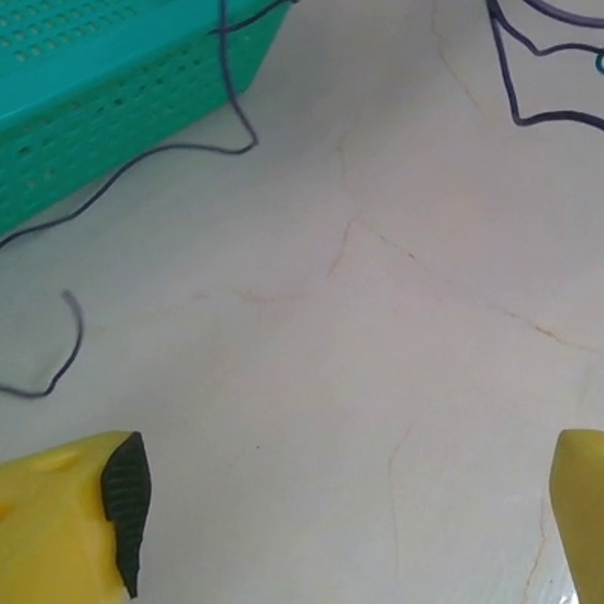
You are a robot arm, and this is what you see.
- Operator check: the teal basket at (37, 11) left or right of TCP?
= left
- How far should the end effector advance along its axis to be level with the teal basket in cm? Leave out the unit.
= 29.1
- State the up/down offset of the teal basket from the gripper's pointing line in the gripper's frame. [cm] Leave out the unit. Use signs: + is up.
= 4.3
